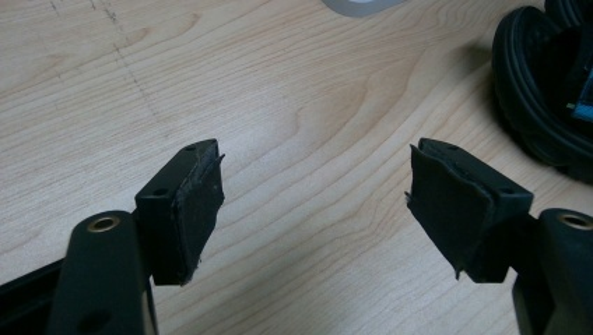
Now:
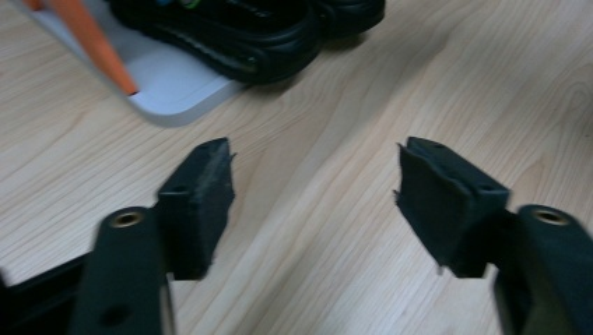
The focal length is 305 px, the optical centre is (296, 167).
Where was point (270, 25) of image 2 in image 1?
out of view
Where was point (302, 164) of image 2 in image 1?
[453, 69]
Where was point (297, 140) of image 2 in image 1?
[449, 51]
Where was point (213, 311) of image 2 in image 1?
[383, 150]
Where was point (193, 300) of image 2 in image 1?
[368, 139]
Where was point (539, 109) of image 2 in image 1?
out of view
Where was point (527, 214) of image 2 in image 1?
on the gripper
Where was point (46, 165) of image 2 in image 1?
[253, 20]
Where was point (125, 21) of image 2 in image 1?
out of view
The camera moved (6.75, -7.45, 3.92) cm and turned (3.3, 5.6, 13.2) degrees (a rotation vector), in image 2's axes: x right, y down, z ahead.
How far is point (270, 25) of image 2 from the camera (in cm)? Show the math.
Match in image 1: out of view, so can't triangulate
Estimated depth ≈ 18.4 cm
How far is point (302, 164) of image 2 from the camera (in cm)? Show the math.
Match in image 1: (453, 69)
Lens distortion: small
Without the rotation = (453, 69) rotated by (-3.3, -5.6, -13.2) degrees = (392, 64)
Shift in y = 64 − 164 = -100 px
Pixels from centre = 64 − 167 = -103 px
Depth = (focal length × move down − pixels from centre × move ahead) / shift = (305 × (-7.45) − (-103) × 3.92) / (-100) = (-2272.25 − (-403.76)) / (-100) = -1868.49 / (-100) = 18.7 cm
